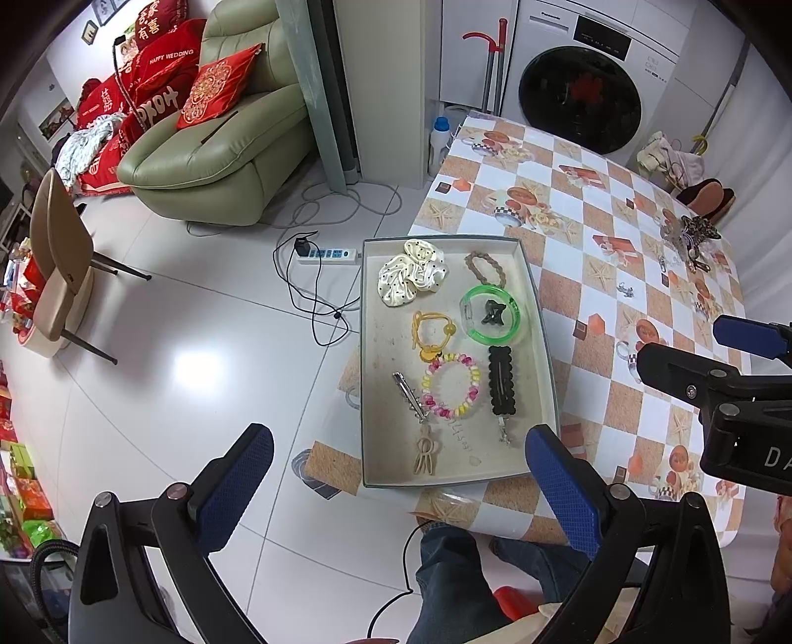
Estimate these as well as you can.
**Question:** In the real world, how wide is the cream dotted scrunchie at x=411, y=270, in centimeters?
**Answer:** Around 9.3 cm, I'd say.

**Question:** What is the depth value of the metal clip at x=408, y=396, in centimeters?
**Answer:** Approximately 32.8 cm.

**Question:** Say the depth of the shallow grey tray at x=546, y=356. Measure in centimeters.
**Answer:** Approximately 32.2 cm.

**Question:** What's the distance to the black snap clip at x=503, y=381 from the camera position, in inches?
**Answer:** 13.2 in, roughly.

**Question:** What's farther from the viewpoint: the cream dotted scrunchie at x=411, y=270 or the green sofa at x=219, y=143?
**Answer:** The more distant is the green sofa.

